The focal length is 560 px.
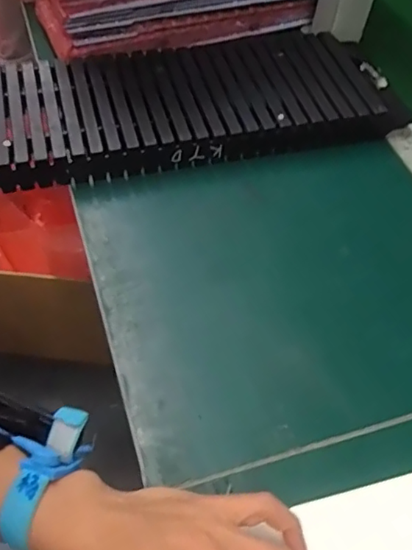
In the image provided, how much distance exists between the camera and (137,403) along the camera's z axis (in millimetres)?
369

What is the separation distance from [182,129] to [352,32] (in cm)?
25.5

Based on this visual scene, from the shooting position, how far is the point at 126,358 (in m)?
0.39

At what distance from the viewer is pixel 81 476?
326mm

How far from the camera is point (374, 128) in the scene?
52.5 cm

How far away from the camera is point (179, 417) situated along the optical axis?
36.4 cm

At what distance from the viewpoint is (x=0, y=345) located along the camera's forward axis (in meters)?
1.00

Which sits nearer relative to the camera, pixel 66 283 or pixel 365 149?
pixel 365 149

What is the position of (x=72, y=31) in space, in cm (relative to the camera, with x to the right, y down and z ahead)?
(-13.3, -24.3, 54.4)

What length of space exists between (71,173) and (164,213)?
8.6 cm

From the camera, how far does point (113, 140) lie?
0.47 m

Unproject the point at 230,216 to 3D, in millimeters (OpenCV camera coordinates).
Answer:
(20, -48, 464)

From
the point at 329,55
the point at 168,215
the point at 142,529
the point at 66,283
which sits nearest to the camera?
the point at 142,529

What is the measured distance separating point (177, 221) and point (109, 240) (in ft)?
0.19

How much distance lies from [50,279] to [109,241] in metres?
0.48

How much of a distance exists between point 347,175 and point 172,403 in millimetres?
270

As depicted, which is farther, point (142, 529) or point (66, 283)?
point (66, 283)

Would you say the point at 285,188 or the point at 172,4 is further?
the point at 172,4

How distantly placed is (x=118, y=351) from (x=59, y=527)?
0.399 feet

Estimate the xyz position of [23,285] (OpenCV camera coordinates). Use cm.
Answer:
(-29.6, 1.7, 89.7)

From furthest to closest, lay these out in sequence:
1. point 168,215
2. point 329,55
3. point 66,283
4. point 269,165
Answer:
point 66,283, point 329,55, point 269,165, point 168,215

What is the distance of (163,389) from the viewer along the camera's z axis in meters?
0.38

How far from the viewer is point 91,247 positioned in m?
0.43
